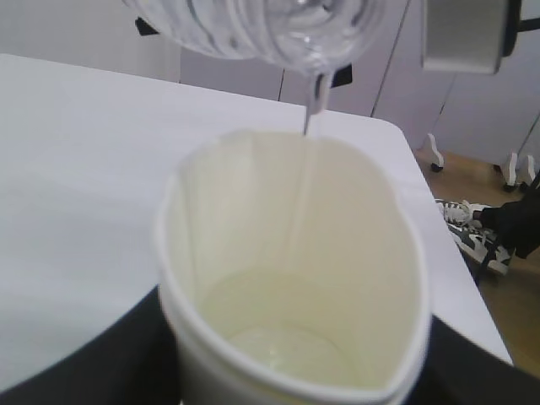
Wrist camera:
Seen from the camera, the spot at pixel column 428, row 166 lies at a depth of 208.4 cm.
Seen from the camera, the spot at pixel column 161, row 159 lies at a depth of 36.3 cm.
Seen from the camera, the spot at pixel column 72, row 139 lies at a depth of 36.8 cm.
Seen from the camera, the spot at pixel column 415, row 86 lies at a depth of 182.3 cm.
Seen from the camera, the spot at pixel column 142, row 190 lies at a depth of 32.0 cm.
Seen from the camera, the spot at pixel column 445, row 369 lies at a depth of 6.3 cm.
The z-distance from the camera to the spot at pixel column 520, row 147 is 206.0 cm.
